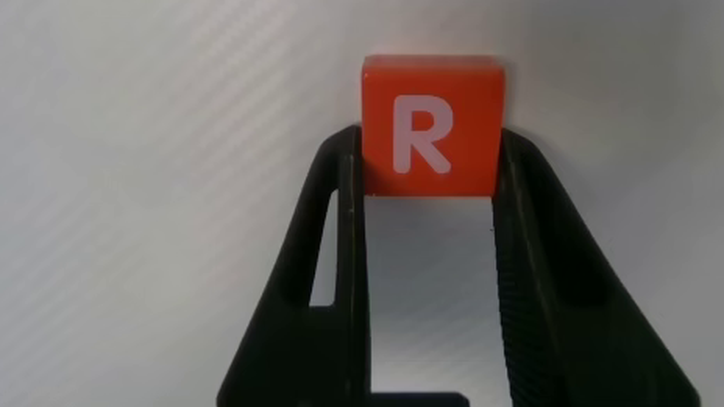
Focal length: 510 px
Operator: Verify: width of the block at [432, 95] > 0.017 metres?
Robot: Yes.
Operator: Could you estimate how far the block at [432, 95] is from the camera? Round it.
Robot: Around 0.10 metres.
